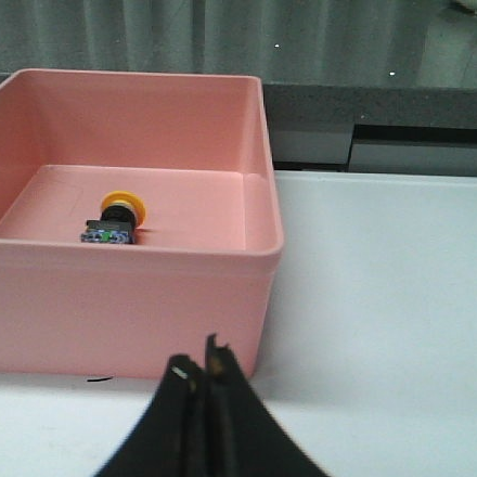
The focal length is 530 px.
The along-axis distance from the fingertips to the button at <114, 220> works out to 30.9cm.
Lining my fingers up with the pink bin at <67, 293> takes a sideways move of 7.0cm left.
Seen from the camera, the pink bin at <67, 293> lies at a depth of 28.2cm.
Compared with the jaws, the button at <114, 220> is off to the left.
